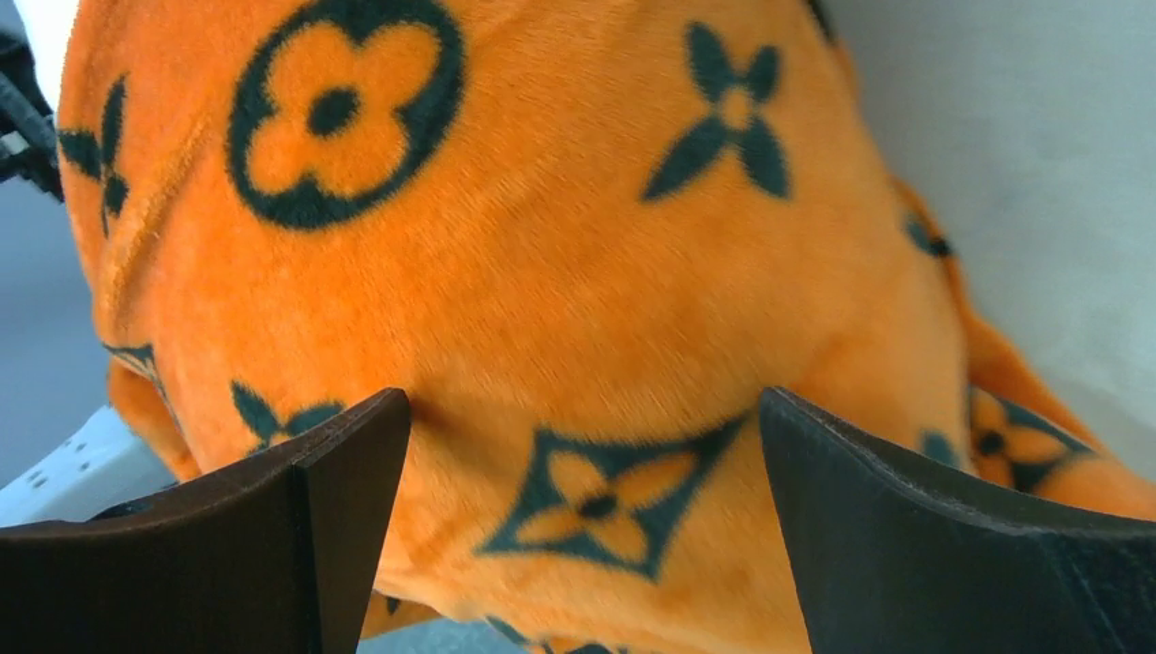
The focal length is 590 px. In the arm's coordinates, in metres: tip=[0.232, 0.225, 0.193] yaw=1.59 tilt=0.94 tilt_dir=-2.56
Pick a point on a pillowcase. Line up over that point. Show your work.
Pillowcase: at (545, 205)
Going straight down, the gripper lands at: (582, 397)
Error right in the picture ~ -0.005 m
Error up in the picture ~ 0.047 m
Picture right, in the arm's axes = (cos(yaw), sin(yaw)) = (cos(1.59), sin(1.59)) = (-0.019, 1.000)
Picture up, in the arm's axes = (-sin(yaw), cos(yaw)) = (-1.000, -0.019)
Move = error right * picture right + error up * picture up = -0.005 * (-0.019, 1.000) + 0.047 * (-1.000, -0.019) = (-0.047, -0.006) m
New position = tip + move = (0.232, 0.225) + (-0.047, -0.006) = (0.185, 0.219) m
Length of the move = sqrt((-0.047)**2 + (-0.006)**2) = 0.047 m
Lined up to begin with (within 0.02 m)? 0.047 >= 0.02, so no
